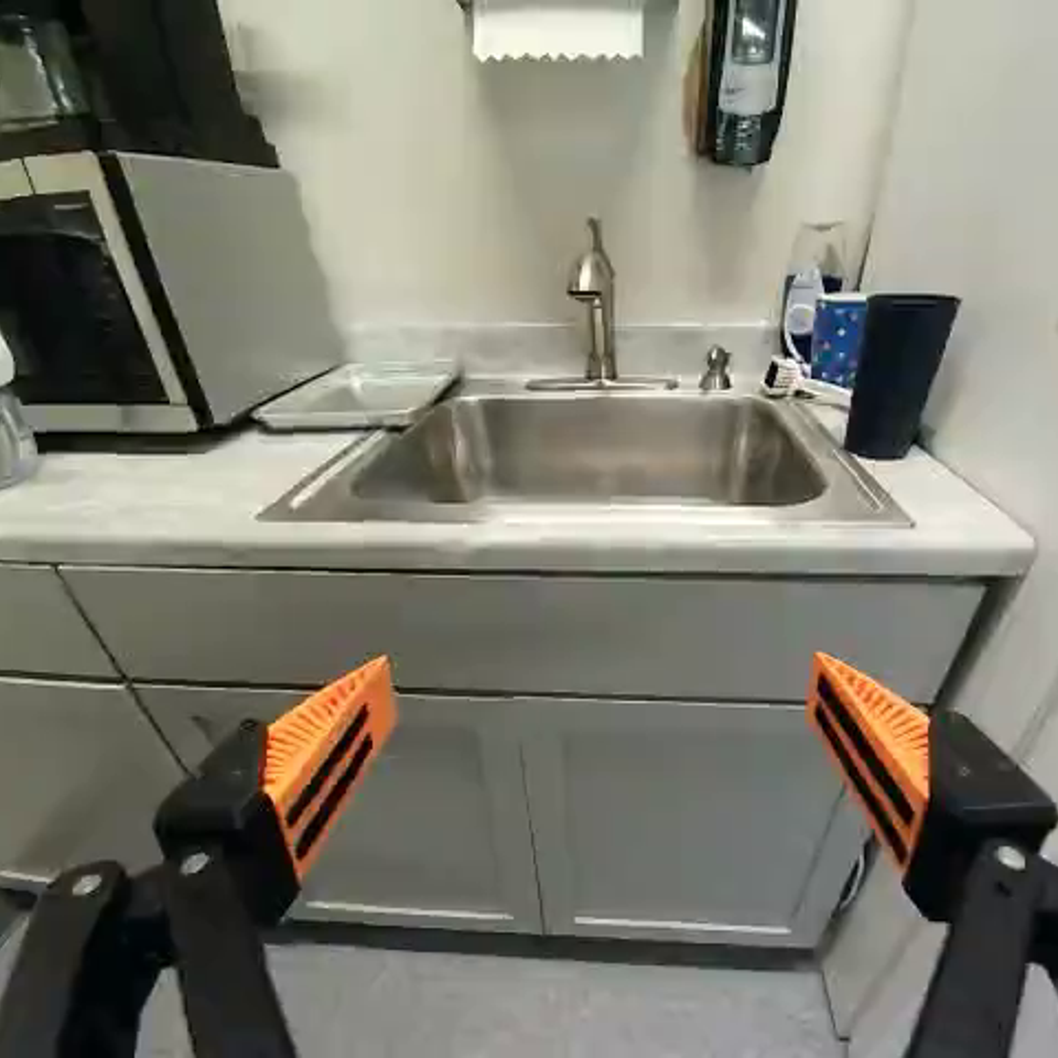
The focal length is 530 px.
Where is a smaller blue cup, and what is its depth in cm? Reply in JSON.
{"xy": [840, 336], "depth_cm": 78.3}
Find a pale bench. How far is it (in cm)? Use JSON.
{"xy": [970, 516], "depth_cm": 48.3}
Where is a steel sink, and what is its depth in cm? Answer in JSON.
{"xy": [600, 455], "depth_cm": 91.2}
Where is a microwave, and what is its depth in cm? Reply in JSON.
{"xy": [234, 265], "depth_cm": 68.8}
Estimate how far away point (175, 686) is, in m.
0.587
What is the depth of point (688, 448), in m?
0.896
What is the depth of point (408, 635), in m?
0.534
